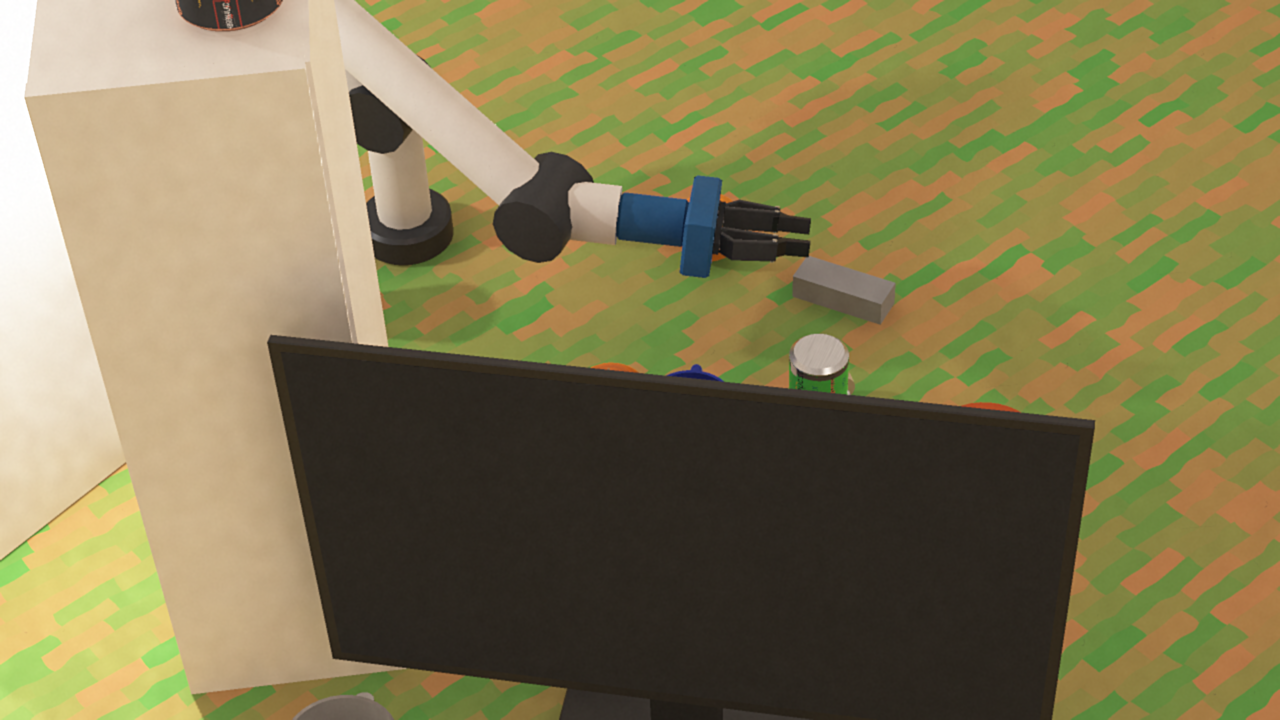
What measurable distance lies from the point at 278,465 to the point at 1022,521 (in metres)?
0.575

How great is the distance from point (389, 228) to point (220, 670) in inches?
22.40

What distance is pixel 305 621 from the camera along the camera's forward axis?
1.880 m

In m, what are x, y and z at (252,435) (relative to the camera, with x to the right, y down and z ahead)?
(-0.296, 0.058, 1.724)

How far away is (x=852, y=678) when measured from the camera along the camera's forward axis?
1.730 m

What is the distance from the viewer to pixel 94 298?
1.612 metres

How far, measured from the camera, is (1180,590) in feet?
6.460

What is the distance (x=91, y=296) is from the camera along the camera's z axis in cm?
161.0

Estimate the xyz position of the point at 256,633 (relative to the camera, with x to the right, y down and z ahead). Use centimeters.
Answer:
(-31.9, 22.8, 188.2)

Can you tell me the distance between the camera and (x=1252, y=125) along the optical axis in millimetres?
2431

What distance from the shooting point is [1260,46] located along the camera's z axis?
2532mm

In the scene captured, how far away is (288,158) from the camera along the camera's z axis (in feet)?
5.077

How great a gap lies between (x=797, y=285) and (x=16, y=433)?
30.07 inches

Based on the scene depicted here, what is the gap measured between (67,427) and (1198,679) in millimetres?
1017

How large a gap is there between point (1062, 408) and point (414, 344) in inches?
24.88

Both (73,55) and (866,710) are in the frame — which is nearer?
(73,55)

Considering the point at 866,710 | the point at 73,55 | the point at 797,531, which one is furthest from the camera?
the point at 866,710

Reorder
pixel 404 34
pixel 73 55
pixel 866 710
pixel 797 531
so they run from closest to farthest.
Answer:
pixel 73 55, pixel 797 531, pixel 866 710, pixel 404 34

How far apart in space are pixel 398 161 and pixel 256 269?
2.118 feet

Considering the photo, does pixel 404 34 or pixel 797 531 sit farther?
pixel 404 34

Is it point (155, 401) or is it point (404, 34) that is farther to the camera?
point (404, 34)

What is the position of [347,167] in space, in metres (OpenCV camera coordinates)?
(-0.233, -0.154, 1.802)

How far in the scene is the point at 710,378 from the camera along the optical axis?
2045 mm
